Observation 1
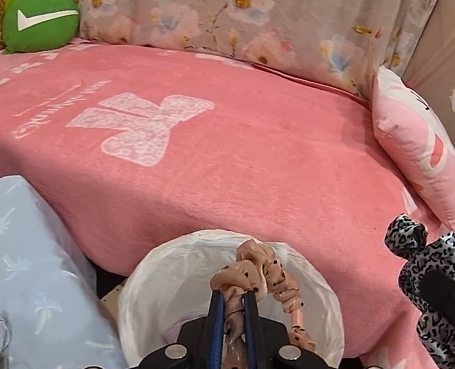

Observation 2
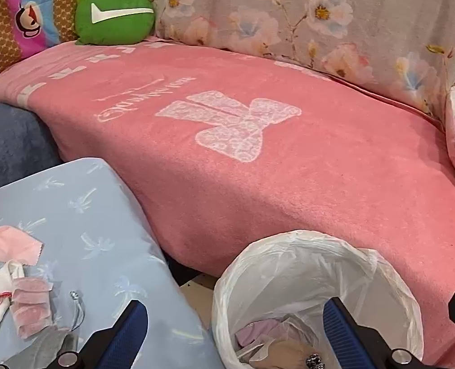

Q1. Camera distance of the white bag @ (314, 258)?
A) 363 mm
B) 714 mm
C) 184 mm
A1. A

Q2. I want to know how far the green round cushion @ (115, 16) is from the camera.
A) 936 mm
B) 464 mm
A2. A

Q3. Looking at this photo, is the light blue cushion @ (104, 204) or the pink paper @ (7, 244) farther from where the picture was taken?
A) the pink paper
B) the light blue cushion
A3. B

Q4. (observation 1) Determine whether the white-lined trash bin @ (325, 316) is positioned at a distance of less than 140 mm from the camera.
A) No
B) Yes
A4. A

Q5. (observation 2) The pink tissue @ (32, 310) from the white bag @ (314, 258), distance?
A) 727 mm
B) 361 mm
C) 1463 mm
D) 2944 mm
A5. B

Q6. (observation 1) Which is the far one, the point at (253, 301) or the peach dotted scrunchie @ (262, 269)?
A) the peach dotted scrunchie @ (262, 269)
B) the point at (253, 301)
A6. A

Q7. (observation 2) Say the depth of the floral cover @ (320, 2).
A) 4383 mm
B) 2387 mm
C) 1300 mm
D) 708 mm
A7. D

